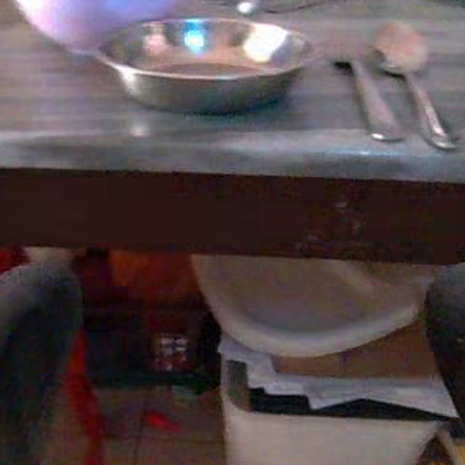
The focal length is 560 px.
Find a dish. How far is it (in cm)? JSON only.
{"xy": [203, 62], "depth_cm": 38.8}
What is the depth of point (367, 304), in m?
0.822
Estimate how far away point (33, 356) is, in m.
0.079
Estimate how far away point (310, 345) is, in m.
0.771
